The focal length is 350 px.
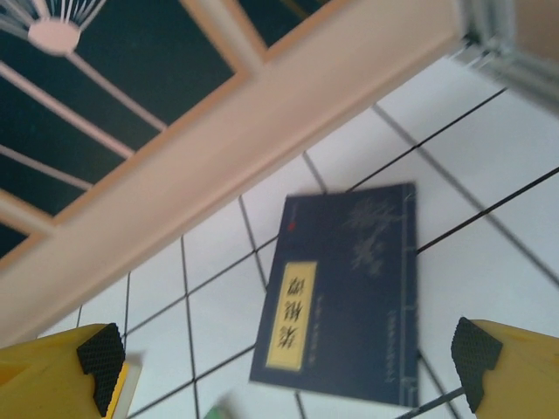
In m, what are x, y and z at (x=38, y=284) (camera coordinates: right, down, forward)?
(-0.355, 0.105, 0.505)

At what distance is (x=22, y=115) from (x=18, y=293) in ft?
0.95

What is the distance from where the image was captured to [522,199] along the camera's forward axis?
0.26 m

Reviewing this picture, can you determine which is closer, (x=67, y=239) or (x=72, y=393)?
(x=72, y=393)

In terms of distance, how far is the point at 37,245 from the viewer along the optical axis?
1.528 ft

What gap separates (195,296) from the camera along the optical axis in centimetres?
39.4

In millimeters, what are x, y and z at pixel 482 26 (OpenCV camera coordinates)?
(234, -215, 393)

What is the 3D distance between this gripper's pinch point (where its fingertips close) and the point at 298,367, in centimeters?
19.7

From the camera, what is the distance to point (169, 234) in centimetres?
48.6

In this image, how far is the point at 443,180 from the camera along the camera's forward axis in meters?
0.31

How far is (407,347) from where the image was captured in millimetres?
240

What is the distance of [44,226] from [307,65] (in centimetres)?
39.4

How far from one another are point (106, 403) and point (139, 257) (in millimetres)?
439

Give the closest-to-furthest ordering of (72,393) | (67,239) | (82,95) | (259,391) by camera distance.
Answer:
(72,393) < (259,391) < (82,95) < (67,239)

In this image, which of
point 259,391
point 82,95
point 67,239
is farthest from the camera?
point 67,239

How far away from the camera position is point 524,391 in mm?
67

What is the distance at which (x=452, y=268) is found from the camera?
261 mm

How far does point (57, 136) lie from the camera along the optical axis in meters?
0.38

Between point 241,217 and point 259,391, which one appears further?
point 241,217

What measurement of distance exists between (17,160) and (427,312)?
1.479 feet

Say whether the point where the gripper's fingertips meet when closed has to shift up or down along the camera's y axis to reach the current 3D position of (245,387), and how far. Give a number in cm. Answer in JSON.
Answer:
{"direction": "down", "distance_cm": 11.7}

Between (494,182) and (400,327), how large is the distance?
5.66 inches

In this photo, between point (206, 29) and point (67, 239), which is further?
point (67, 239)

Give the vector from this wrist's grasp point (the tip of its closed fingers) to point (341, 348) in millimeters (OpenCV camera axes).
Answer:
(46, 69, 168)

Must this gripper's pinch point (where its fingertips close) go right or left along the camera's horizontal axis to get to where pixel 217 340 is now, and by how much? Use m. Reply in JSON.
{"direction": "left", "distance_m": 0.063}

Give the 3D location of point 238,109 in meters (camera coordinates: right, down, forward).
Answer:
(-0.049, -0.123, 0.408)

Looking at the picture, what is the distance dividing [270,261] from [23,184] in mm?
314
